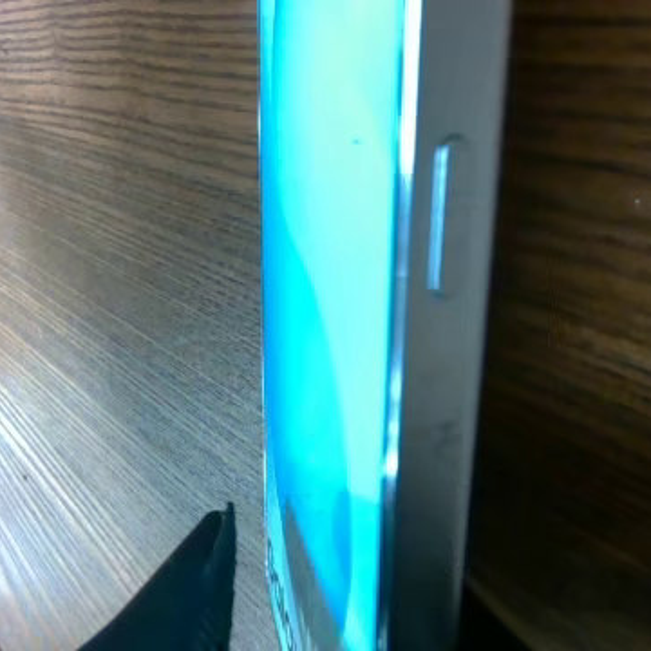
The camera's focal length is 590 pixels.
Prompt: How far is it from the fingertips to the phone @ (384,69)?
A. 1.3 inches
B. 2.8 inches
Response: B

